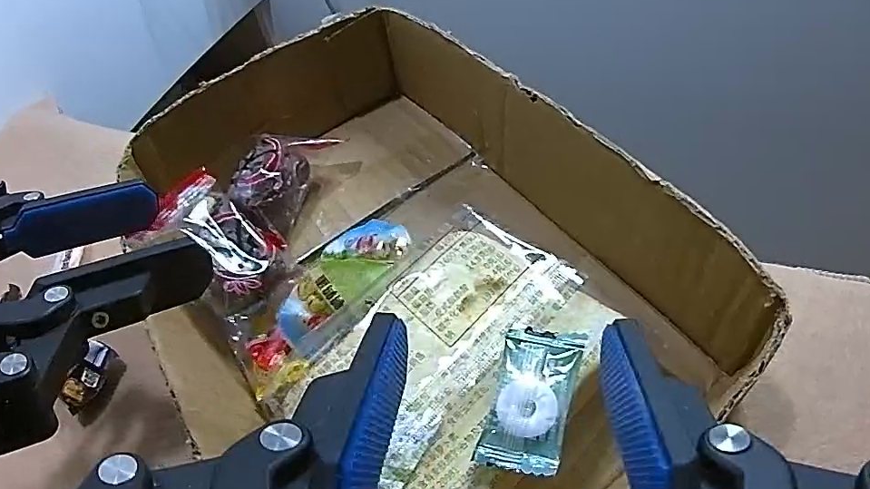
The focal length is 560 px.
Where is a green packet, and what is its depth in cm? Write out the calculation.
Position in the image: (522, 433)
Opposite edges: (496, 390), (569, 408)
Size in the image = √((569 - 496)² + (408 - 390)²) = 75 px
Physical size ≈ 2.2 cm
Depth = focal length × physical size / size in the image = 560 × 2.2 / 75 = 16.4 cm
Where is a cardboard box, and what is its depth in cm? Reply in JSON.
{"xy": [437, 130], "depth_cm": 30.1}
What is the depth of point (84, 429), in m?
0.20
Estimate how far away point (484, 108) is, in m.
0.26
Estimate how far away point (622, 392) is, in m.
0.10
